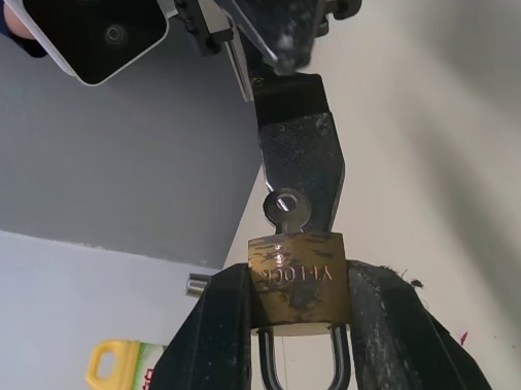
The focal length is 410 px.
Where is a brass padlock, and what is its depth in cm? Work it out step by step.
Pixel: (298, 268)
Opposite edges: (258, 305), (350, 299)
Size in pixels = sqrt((350 - 258)^2 + (305 - 299)^2) = 92 px
Physical size ≈ 2.1 cm
Distance = focal length * physical size / size in pixels = 410 * 2.1 / 92 = 9.4 cm
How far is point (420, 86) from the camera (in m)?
0.23
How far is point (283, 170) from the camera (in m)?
0.12
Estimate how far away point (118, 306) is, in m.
0.81
